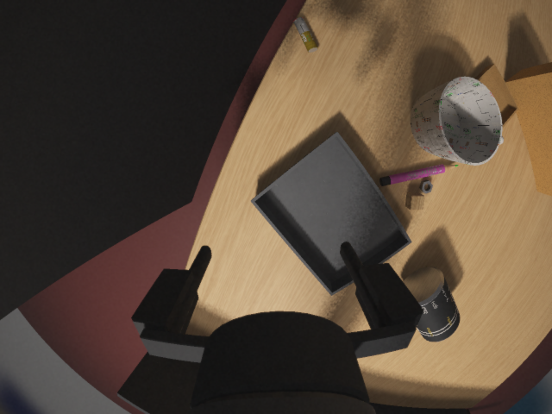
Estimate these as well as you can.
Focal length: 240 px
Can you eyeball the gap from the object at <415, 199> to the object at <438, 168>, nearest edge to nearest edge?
Approx. 0.7 inches
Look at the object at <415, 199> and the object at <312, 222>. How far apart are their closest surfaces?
Approx. 0.8 inches
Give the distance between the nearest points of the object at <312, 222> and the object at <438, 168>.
Approx. 0.3 inches
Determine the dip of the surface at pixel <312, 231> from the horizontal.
Approx. 0 degrees
